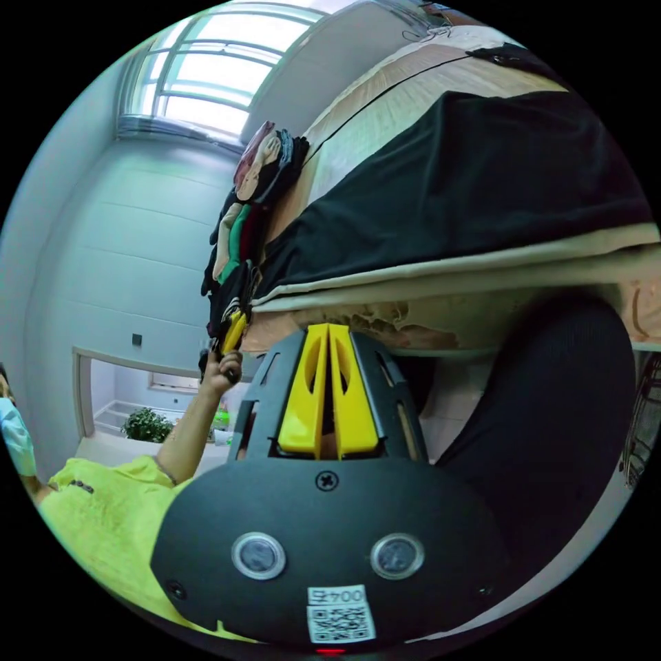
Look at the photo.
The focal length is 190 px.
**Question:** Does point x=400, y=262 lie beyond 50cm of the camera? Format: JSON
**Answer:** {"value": false}

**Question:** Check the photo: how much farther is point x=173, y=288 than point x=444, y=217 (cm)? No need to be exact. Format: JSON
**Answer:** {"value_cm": 155}

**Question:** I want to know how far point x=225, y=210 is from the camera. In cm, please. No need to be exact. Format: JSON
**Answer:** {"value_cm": 105}

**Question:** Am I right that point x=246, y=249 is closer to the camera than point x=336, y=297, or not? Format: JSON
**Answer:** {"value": false}

